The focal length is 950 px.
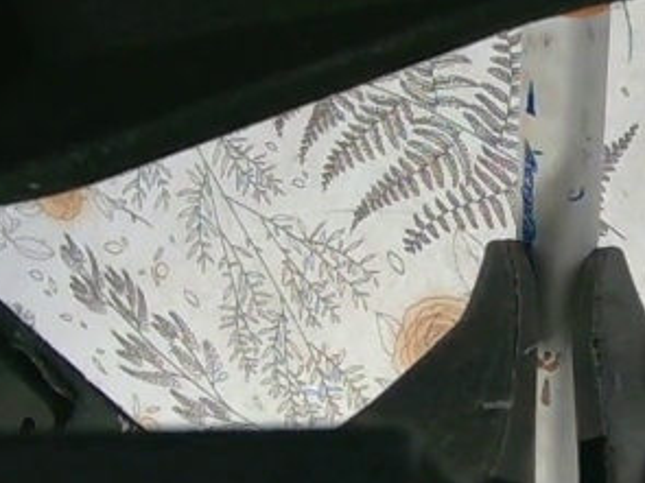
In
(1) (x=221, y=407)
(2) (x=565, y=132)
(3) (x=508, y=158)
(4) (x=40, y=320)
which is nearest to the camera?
(2) (x=565, y=132)

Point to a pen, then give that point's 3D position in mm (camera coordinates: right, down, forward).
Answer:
(569, 116), at (34, -17, 128)

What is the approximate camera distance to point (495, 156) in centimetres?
31.2

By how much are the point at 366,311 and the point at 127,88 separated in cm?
27.7

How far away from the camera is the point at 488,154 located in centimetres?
31.3

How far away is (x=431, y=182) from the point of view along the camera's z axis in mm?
326

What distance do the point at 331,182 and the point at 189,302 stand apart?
81mm

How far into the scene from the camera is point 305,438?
0.037 metres

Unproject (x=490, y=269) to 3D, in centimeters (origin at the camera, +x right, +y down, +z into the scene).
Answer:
(2.3, 0.4, 12.6)

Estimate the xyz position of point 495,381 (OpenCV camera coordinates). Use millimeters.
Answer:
(16, 13, 90)

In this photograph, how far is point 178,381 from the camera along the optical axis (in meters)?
0.401

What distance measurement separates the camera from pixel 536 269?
12.8cm

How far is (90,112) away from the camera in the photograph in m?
0.077

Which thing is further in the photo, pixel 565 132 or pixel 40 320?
pixel 40 320

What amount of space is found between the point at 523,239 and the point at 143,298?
279 mm

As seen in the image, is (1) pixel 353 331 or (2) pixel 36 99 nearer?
(2) pixel 36 99

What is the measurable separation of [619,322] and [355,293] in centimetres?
25.0

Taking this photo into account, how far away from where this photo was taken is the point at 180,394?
1.318ft
